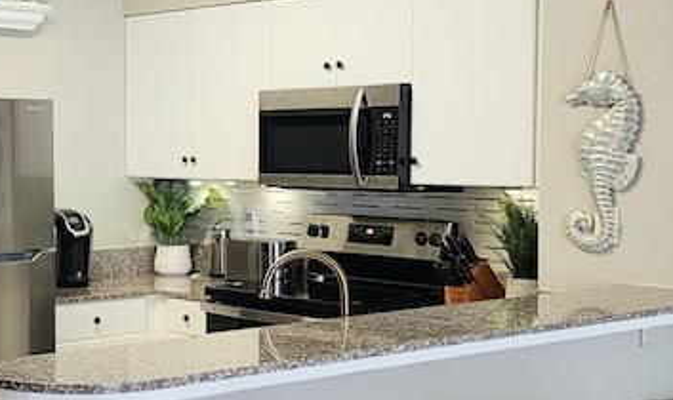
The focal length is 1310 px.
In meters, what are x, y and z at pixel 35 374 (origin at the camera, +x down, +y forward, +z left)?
(0.35, 2.59, 0.61)

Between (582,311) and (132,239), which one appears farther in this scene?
(132,239)

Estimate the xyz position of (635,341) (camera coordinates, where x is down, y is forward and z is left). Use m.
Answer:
(0.43, 4.01, -0.90)

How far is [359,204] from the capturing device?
5575 mm

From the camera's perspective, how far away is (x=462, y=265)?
4.81 meters

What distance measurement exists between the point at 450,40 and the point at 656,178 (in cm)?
96

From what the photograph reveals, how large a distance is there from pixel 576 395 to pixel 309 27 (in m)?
2.02

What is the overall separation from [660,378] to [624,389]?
17cm

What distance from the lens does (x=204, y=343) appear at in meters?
3.04

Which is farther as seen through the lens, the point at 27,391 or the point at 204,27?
the point at 204,27

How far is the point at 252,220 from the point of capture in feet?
19.7

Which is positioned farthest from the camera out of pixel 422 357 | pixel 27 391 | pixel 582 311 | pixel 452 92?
pixel 452 92

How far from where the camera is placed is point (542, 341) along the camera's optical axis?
3.37 metres

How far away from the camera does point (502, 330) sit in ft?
10.7

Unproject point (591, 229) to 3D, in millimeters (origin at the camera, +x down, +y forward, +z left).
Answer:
(95, 4230, -812)

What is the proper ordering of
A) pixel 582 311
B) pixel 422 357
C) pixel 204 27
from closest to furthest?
pixel 422 357 → pixel 582 311 → pixel 204 27

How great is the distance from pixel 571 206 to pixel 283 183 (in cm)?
141

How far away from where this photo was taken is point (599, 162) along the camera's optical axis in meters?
4.17

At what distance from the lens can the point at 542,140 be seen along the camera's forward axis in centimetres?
436

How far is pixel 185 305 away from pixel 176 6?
53.0 inches

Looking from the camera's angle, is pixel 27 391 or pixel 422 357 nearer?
pixel 27 391

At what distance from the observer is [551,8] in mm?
4330

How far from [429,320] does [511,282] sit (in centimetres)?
113
